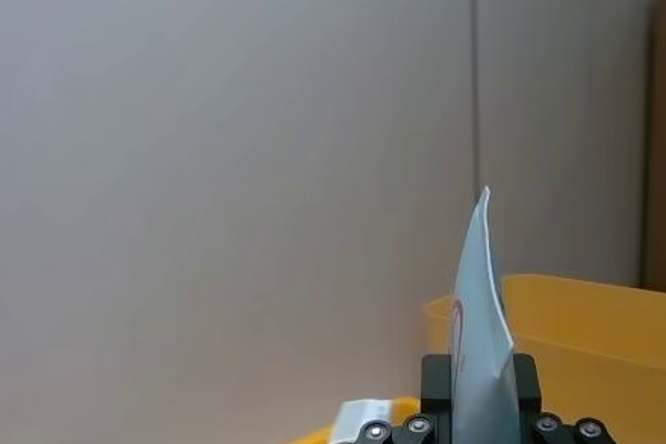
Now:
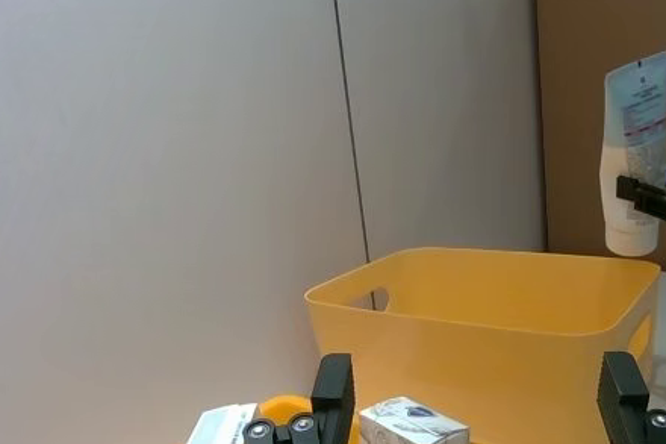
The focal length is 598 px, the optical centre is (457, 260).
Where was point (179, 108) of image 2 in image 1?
[339, 133]
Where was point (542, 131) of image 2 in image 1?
[648, 171]
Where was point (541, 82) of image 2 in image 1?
[651, 124]
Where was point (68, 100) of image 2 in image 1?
[258, 122]
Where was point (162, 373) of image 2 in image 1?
[301, 364]
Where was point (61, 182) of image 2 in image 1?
[245, 191]
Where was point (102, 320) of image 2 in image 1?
[260, 311]
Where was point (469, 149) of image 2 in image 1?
[579, 184]
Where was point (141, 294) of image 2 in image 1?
[292, 292]
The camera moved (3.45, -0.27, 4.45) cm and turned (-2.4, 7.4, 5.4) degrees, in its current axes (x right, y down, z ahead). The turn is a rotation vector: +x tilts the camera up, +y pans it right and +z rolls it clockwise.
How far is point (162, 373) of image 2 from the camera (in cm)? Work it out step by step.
Match in image 1: (301, 364)
Lens distortion: small
Without the rotation = (301, 364) rotated by (2.4, -7.4, -5.4) degrees = (227, 361)
Shift in x = 227 − 162 = 65 px
Pixels from centre = 227 − 457 = -230 px
Depth = (focal length × move right − pixels from centre × move ahead) ÷ shift = (598 × 3.45 − (-230) × 4.45) ÷ 65 = (2063.1 − (-1023.5)) ÷ 65 = 3086.6 ÷ 65 = 47.5 cm
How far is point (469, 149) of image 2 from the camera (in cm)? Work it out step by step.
Match in image 1: (579, 184)
Lens distortion: small
Without the rotation = (579, 184) rotated by (2.4, -7.4, -5.4) degrees = (492, 152)
Shift in x = 492 − 469 = 23 px
Pixels from centre = 492 − 457 = 35 px
Depth = (focal length × move right − pixels from centre × move ahead) ÷ shift = (598 × 3.45 − 35 × 4.45) ÷ 23 = (2063.1 − 155.75) ÷ 23 = 1907.35 ÷ 23 = 82.9 cm
